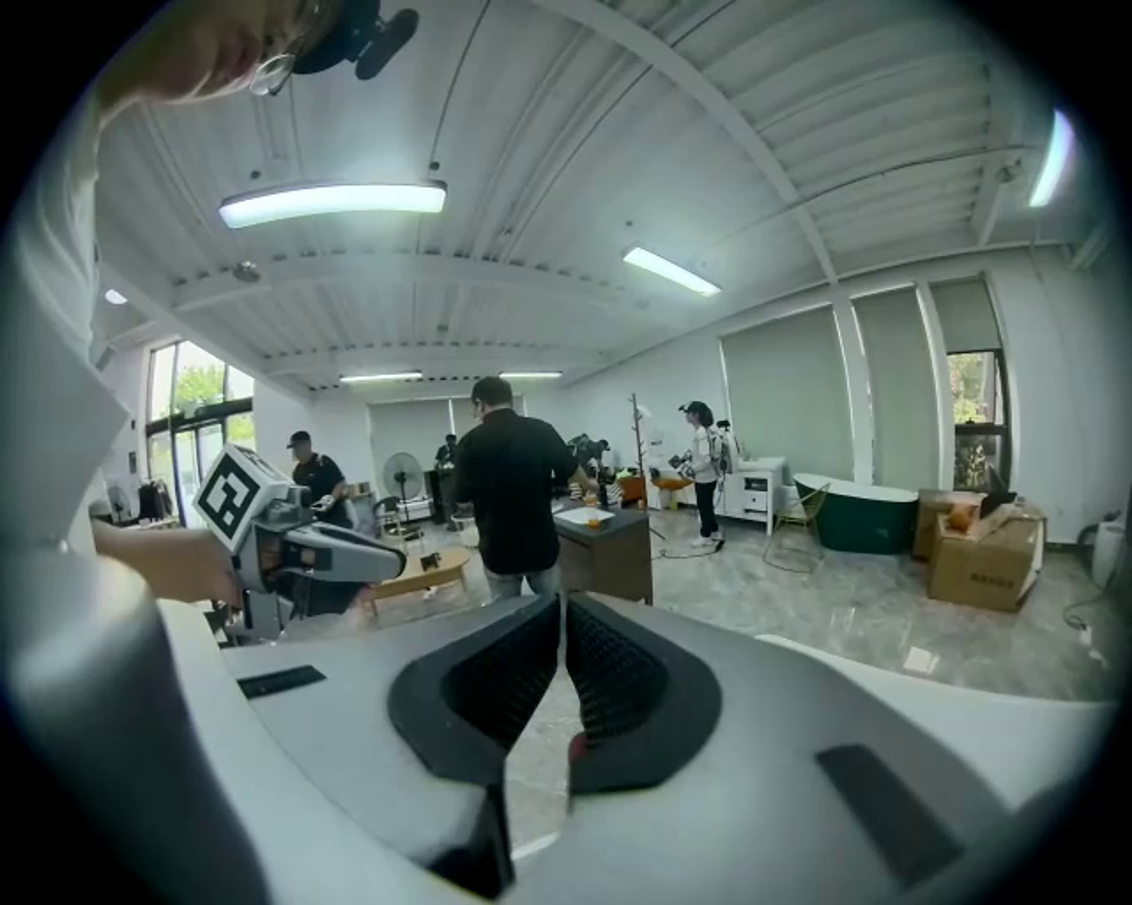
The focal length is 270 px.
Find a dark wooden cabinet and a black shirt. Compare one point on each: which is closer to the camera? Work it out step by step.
Dark wooden cabinet: pixel (611, 550), depth ≈ 148.4 cm
Black shirt: pixel (510, 485), depth ≈ 108.8 cm
Compare the depths: 108.8 < 148.4
Closer to the camera: black shirt
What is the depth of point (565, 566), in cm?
166.7
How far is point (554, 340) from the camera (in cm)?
397.5
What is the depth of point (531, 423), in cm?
118.7
